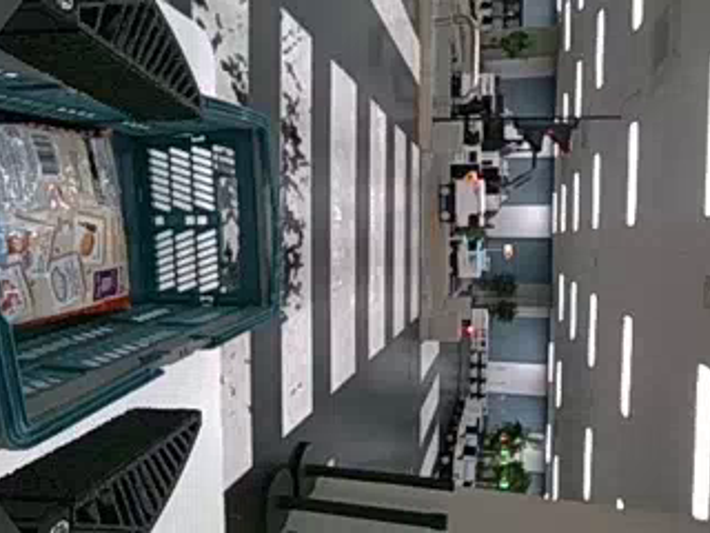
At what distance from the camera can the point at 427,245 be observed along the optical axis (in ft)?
22.47

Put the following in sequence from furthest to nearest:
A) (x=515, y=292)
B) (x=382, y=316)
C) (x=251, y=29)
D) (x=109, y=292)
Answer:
(x=515, y=292) → (x=382, y=316) → (x=251, y=29) → (x=109, y=292)

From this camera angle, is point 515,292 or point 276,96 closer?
point 276,96

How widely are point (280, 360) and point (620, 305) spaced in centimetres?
540.3

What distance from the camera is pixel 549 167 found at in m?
13.55

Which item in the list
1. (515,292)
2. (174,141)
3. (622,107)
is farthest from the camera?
(515,292)

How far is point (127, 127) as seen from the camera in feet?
1.64

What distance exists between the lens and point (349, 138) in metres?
3.58

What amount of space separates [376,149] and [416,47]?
7.699 ft

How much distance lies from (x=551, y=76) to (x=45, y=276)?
50.280 feet

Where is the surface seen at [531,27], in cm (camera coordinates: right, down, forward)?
(508.6, -688.7, 1345.2)

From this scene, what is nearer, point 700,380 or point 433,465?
point 700,380

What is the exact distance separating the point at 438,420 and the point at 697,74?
6721 mm

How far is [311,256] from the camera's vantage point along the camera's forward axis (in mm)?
2960

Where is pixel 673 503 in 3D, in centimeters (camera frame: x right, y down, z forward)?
(284.7, 212.0, 409.6)

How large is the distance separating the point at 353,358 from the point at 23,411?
3.60 meters

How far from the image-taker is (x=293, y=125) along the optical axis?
8.758ft

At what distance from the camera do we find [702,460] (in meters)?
3.50

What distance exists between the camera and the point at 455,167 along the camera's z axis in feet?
29.16

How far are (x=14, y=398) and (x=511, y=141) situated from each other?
1136.3 cm

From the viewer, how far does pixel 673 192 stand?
4324 mm

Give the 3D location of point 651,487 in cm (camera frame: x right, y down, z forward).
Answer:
(301.4, 225.3, 467.8)

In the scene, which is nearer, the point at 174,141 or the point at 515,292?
the point at 174,141
